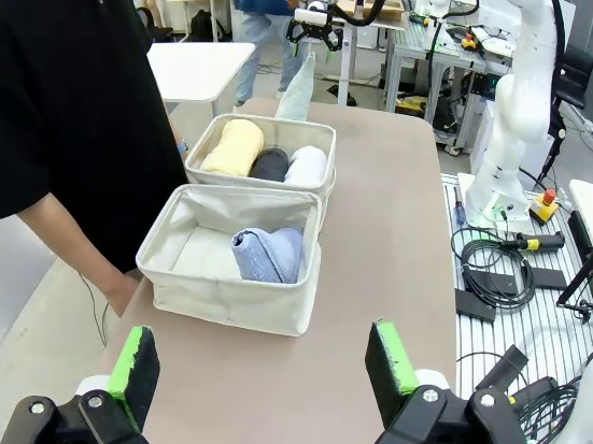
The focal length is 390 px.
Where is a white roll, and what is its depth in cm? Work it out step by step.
Location: (306, 166)
Edges: (290, 163), (326, 172)
Size in the image = sqrt((326 - 290)**2 + (172 - 163)**2) = 37 px
True size ~ 8.0 cm
Distance from the camera = focal length * true size / size in the image = 390 * 8.0 / 37 = 84.3 cm
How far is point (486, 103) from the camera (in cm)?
202.6
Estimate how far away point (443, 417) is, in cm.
10.4
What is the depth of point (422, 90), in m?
2.436
